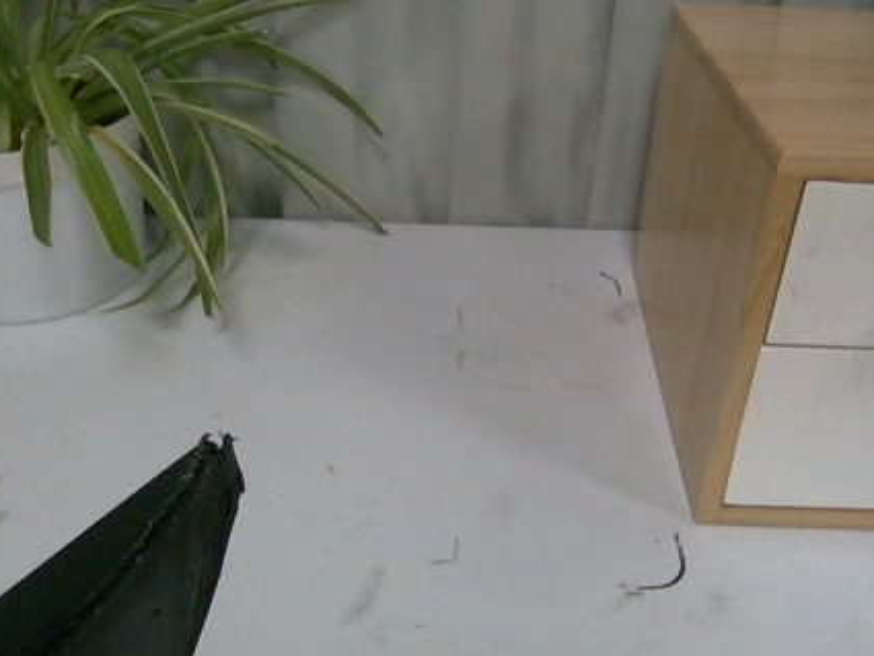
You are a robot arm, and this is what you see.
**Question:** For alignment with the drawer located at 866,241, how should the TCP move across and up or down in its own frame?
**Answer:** 0.152 m to the right, 0.089 m down

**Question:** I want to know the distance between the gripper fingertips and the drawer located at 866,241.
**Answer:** 0.285 m

